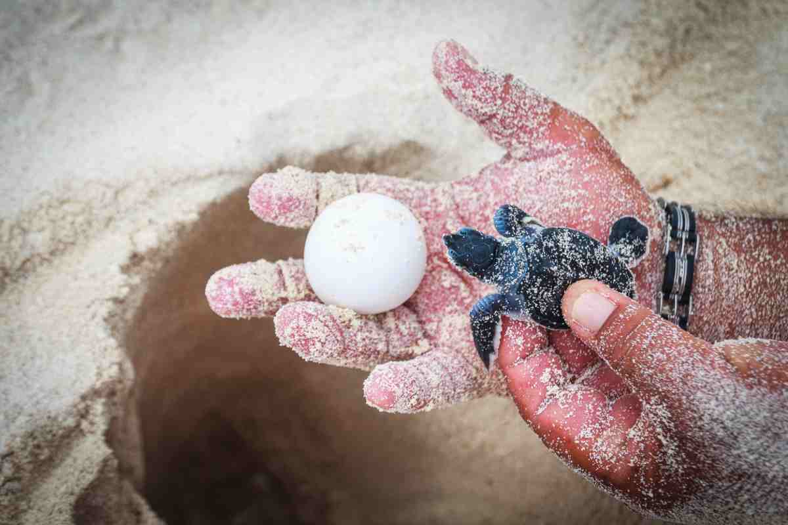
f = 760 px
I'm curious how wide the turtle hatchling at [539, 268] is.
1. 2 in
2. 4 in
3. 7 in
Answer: 1.
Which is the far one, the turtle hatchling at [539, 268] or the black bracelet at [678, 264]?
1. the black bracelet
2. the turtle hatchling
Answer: 1.
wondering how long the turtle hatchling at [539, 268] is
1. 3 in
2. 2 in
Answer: 1.
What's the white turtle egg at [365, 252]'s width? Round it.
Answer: 2 in
